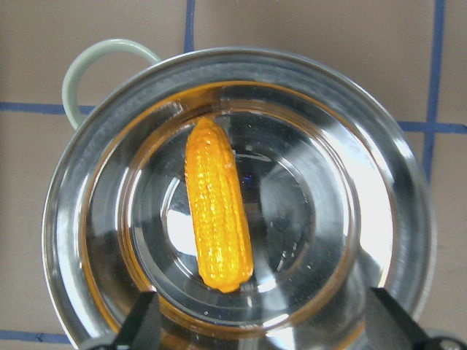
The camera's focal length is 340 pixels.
- the pot at 338,203 range from camera (inches): 11.4
- the pot at 338,203 left/right from fingers (inches): 3.0 to the right
- horizontal and vertical gripper correction for the corn at 213,185 (inches): 1.1 to the left; 1.5 up
- Wrist-cam up/down from the tool axis toward the pot at 338,203: up
